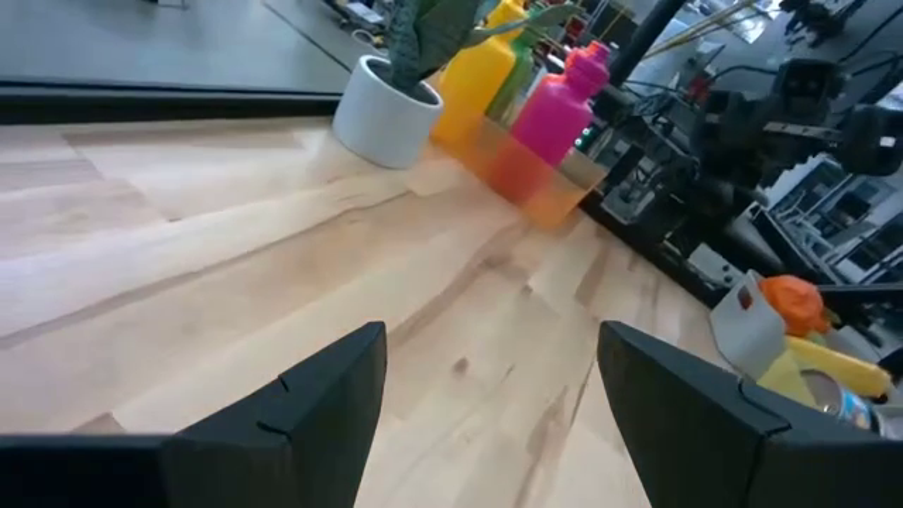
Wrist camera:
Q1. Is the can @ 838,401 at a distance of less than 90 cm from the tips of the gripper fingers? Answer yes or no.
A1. Yes

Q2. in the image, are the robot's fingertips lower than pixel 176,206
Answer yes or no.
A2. Yes

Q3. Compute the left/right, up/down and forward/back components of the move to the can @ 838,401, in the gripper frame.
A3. Right 32.3 cm, down 19.6 cm, forward 23.2 cm

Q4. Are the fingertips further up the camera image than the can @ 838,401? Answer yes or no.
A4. Yes

